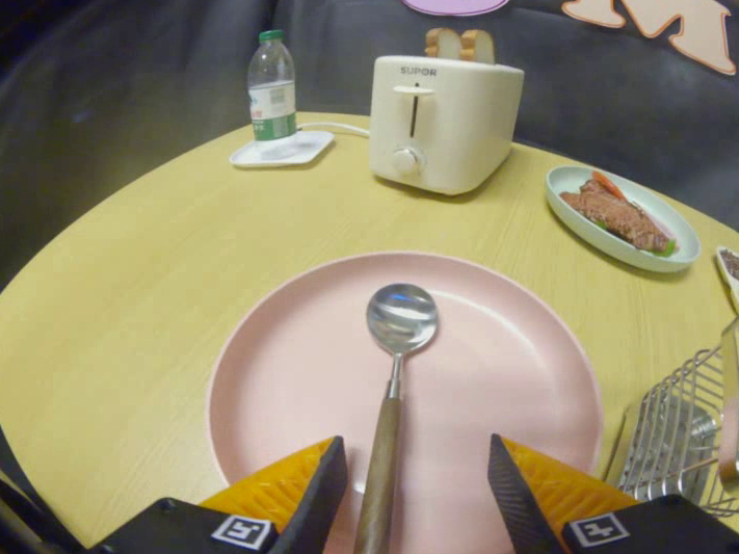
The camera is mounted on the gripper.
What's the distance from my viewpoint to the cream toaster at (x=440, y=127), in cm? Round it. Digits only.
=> 29
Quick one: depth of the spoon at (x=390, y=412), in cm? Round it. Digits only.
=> 15
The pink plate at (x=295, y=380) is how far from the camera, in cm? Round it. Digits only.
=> 18
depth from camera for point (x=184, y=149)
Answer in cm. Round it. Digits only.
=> 77
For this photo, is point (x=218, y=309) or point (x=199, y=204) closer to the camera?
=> point (x=218, y=309)
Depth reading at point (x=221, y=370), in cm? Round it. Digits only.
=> 16
